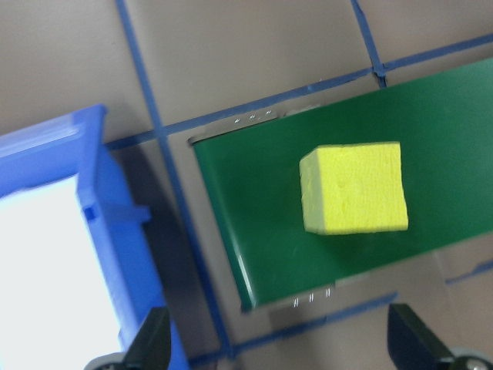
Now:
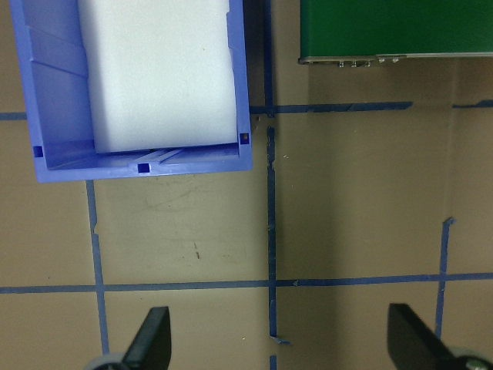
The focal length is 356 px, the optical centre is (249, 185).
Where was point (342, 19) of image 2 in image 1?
[276, 256]
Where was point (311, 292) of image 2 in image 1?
out of view
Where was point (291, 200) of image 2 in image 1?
out of view
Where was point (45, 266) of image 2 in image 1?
out of view
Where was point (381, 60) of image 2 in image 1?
[341, 284]
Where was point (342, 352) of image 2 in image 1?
out of view
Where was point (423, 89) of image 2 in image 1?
[403, 275]
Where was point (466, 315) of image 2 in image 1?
out of view
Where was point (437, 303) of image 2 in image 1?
out of view
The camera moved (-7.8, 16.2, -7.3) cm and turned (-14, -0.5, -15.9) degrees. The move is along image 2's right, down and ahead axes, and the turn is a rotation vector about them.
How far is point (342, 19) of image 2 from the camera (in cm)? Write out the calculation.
Match in image 1: (276, 256)
Lens distortion: small
Without the rotation = (276, 256) rotated by (14, 0.5, 15.9) degrees = (270, 174)
Disparity in y = 174 - 19 = 155 px
Pixels from centre = 174 - 185 = -11 px
Depth = (focal length * move down - pixels from centre * move ahead) / disparity = (356 * 16.2 - (-11) * (-7.3)) / 155 = (5767.2 - 80.3) / 155 = 5686.9 / 155 = 36.7 cm
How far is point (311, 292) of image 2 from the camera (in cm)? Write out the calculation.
Match in image 1: out of view, so can't triangulate
Depth by eye ~ 50.6 cm
